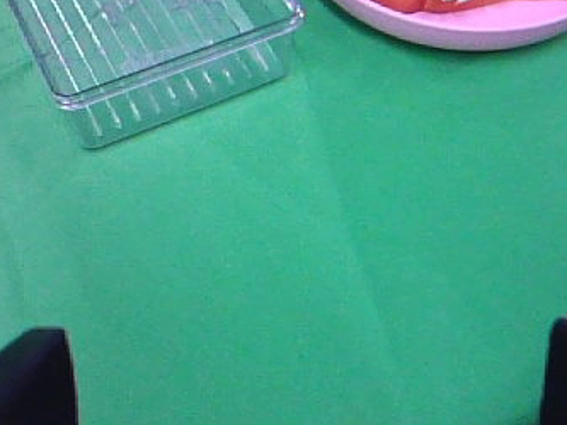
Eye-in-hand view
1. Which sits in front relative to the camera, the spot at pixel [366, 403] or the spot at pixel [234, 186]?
The spot at pixel [366, 403] is nearer.
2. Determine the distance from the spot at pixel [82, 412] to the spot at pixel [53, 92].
It's about 15 centimetres.
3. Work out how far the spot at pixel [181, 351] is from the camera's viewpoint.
The depth is 38 centimetres.
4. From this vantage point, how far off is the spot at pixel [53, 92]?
About 40 centimetres.
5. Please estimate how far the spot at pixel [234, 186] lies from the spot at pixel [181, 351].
About 9 centimetres apart.
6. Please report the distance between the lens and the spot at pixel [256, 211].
It's roughly 42 centimetres from the lens.
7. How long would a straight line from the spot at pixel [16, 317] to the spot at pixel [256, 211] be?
Roughly 12 centimetres in a straight line.
